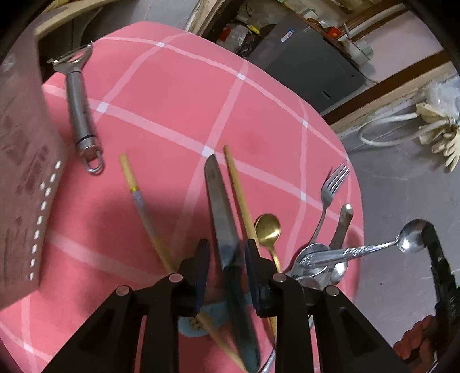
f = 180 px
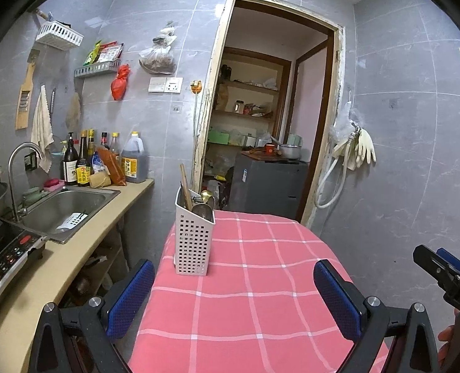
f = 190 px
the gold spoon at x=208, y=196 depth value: 43 cm
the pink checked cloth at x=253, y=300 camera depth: 32 cm
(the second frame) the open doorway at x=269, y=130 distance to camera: 224 cm
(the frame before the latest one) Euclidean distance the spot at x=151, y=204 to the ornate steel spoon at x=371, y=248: 20 cm
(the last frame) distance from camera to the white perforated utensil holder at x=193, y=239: 35 cm
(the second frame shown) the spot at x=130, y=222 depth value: 102 cm
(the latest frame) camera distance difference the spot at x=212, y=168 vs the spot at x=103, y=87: 147 cm
